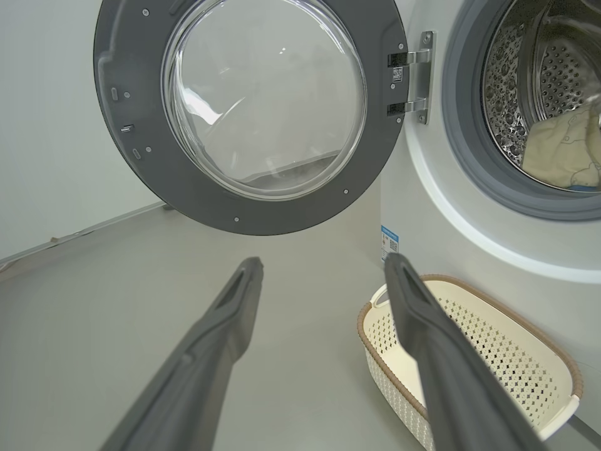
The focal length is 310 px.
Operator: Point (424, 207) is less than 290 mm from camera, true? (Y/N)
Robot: N
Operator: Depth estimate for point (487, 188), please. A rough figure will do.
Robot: 451 mm
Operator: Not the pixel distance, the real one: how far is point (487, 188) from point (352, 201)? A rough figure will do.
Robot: 225 mm
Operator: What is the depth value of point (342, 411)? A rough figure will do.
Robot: 516 mm
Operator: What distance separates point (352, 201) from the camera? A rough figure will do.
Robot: 572 mm
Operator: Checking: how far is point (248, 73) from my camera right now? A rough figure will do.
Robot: 408 mm
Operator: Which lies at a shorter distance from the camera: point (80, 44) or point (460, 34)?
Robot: point (460, 34)
